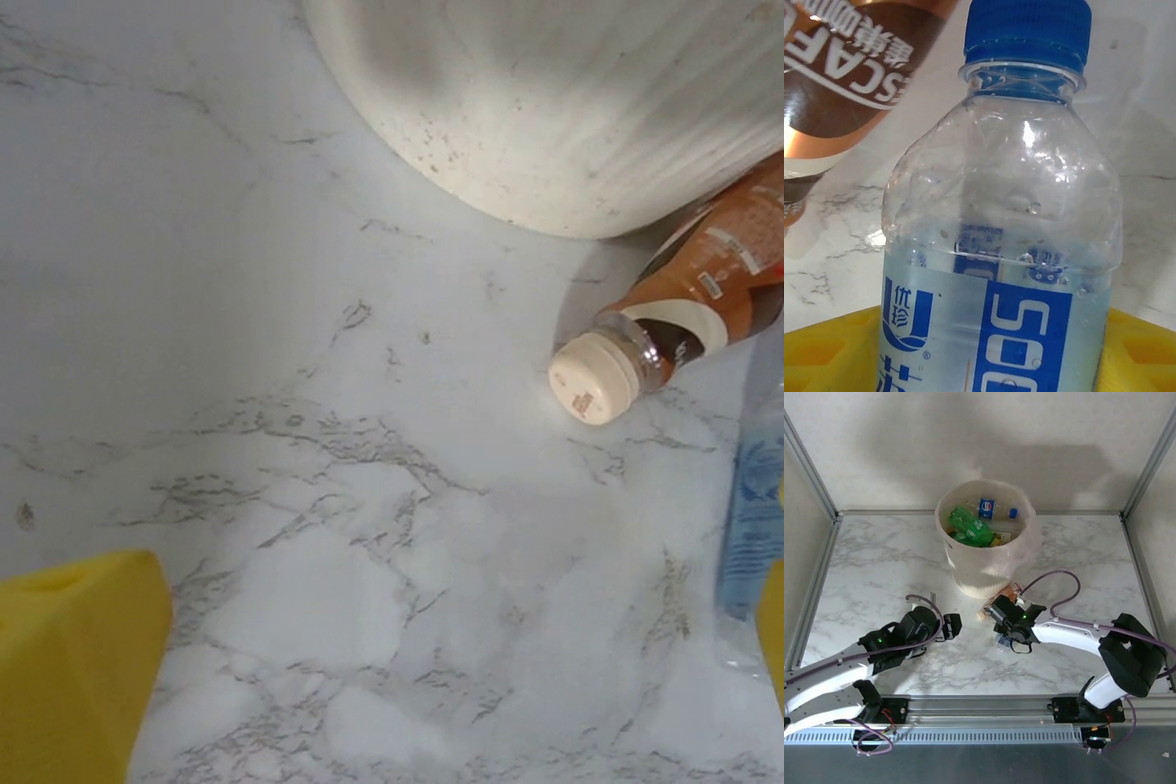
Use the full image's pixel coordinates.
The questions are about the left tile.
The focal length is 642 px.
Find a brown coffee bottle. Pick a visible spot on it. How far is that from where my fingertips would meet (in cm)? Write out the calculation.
Where the fingertips would meet: pixel (463, 588), depth ≈ 9.5 cm
Brown coffee bottle: pixel (739, 270), depth ≈ 23.8 cm
Ahead = object depth - fingertip depth = 23.8 - 9.5 = 14.3 cm
Right of the fingertips ≈ 10.5 cm
Down from the fingertips ≈ -7.4 cm
Distance = √(ahead² + right² + down²) = √(14.3² + 10.5² + (-7.4)²) = 19.2 cm
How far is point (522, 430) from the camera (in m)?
0.243
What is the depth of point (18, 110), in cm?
20.2
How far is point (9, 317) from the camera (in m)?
0.186
